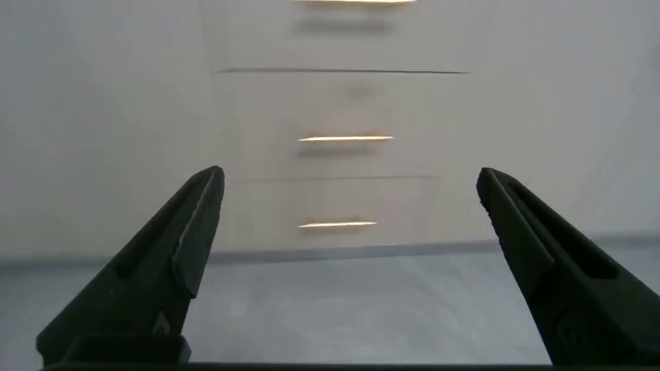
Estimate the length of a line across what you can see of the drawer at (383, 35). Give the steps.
Real size: about 44.7 cm
Edge pixels: (204, 35), (482, 35)
Size in pixels = 482 - 204 = 278 px
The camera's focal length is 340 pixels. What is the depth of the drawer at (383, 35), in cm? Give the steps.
Depth = focal length * real size / size in pixels = 340 * 44.7 / 278 = 54.7 cm
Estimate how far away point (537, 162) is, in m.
0.776
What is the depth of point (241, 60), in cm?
53.7
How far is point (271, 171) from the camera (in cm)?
69.3
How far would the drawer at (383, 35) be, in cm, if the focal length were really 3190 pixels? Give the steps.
Depth = focal length * real size / size in pixels = 3190 * 44.7 / 278 = 512.9 cm
